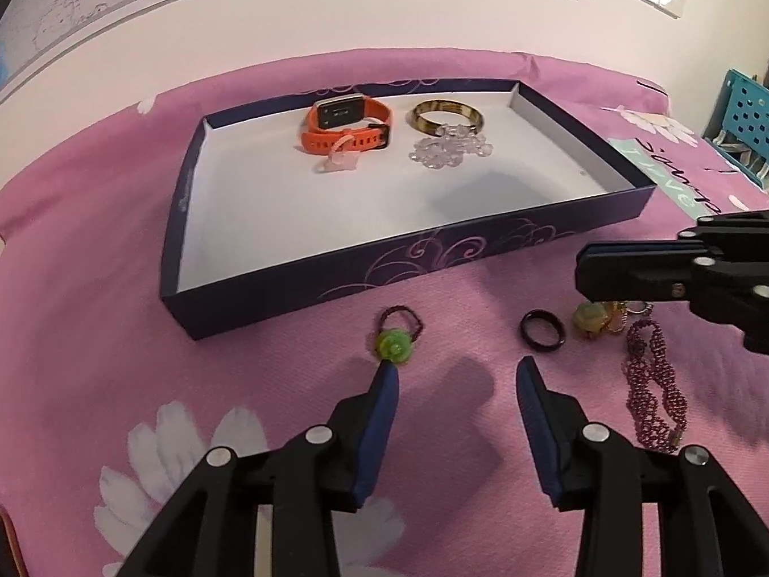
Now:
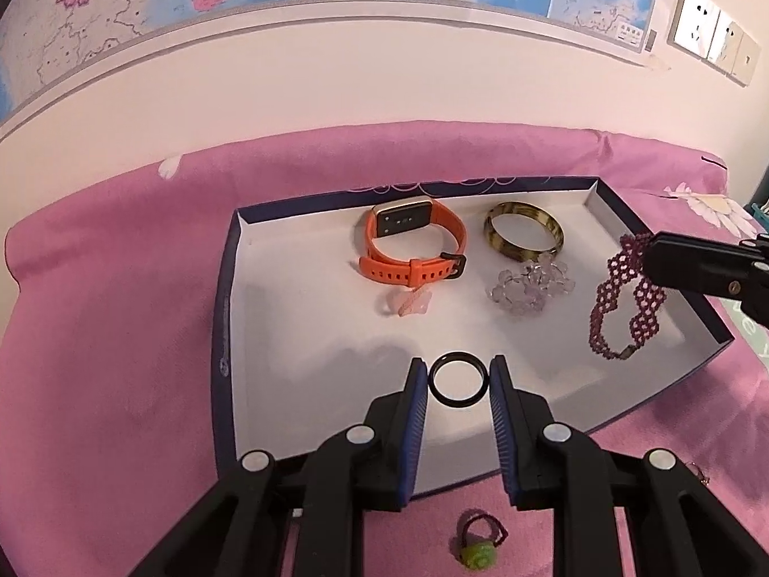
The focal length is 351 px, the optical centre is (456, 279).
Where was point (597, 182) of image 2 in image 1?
[518, 84]
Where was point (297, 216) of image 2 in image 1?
[253, 119]
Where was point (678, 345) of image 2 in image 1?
hidden
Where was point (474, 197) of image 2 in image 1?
[403, 96]
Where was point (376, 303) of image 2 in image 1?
[314, 167]
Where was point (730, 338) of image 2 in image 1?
[652, 186]
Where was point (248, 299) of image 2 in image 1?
[209, 178]
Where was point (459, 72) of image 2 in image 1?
[389, 7]
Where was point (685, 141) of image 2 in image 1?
[618, 67]
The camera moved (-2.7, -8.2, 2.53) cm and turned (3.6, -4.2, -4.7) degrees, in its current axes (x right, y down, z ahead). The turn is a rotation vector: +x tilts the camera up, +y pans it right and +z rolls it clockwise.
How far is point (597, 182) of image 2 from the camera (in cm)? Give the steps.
Match in image 1: (518, 84)
Lens distortion: too large to triangulate
Depth ≈ 29.3 cm
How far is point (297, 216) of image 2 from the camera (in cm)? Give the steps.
Match in image 1: (253, 119)
Lens distortion: too large to triangulate
Depth ≈ 21.5 cm
